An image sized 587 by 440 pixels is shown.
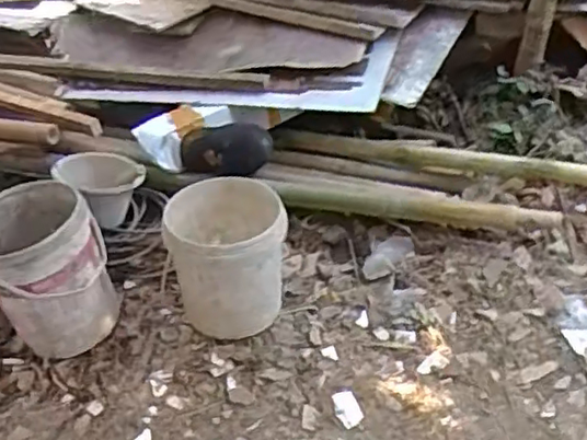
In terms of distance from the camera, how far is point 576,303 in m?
1.919

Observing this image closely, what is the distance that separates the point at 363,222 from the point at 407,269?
0.699ft

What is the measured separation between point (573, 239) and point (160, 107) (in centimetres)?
137.9

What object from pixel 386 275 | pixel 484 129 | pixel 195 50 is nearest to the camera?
pixel 386 275

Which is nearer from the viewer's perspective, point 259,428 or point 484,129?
point 259,428

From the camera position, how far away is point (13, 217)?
197.9cm

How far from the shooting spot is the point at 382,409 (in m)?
1.735

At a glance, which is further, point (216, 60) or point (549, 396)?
point (216, 60)

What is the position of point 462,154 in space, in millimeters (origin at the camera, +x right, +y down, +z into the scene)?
(539, -208, 2272)

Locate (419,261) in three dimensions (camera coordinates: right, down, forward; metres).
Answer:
(0.364, 0.118, 2.048)

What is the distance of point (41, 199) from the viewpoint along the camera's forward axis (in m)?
1.984

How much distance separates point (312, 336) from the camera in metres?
1.878

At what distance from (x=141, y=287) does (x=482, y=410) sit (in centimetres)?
103.8

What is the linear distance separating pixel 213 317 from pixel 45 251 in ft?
1.542

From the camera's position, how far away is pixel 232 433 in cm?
171.3

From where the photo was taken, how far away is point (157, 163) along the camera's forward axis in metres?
2.305

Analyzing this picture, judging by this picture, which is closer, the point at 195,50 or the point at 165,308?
the point at 165,308

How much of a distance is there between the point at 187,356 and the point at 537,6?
1.515 m

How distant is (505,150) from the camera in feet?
7.571

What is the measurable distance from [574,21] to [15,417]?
202.7cm

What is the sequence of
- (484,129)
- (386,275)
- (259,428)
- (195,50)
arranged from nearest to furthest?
(259,428), (386,275), (484,129), (195,50)

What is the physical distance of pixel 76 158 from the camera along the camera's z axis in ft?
7.483

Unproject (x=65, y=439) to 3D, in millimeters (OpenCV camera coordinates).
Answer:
(-570, 548, 1728)
